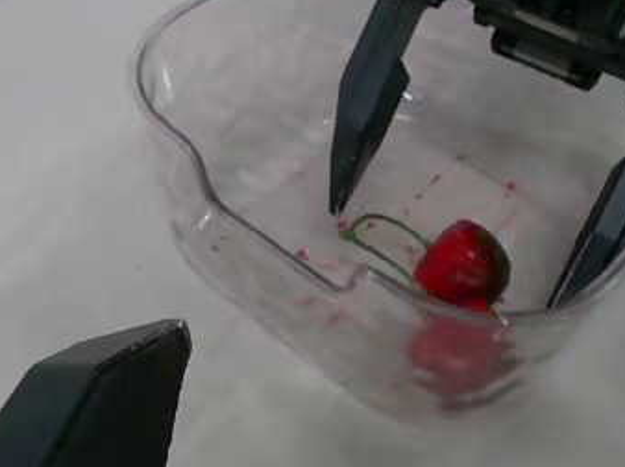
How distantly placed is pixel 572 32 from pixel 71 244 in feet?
0.597

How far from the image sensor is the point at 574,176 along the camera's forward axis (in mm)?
291

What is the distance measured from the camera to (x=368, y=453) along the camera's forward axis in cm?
21.4

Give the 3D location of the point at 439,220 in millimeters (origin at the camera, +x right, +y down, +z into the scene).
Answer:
(48, -5, 273)

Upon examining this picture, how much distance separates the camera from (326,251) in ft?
0.864

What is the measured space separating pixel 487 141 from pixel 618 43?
0.344 ft

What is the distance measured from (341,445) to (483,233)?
80 millimetres

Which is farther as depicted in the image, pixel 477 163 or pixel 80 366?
pixel 477 163

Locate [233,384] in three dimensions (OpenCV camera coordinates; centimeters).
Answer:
(-2.5, 4.8, 22.9)

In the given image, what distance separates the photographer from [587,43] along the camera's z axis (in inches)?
8.10

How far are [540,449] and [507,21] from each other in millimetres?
131

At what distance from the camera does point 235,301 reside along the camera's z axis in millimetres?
250

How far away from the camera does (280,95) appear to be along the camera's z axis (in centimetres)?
31.4

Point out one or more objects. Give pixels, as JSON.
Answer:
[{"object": "clear bowl", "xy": [187, 124]}]

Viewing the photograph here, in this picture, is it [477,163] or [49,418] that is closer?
[49,418]

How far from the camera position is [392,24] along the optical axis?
0.792ft

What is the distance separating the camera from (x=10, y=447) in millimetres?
64
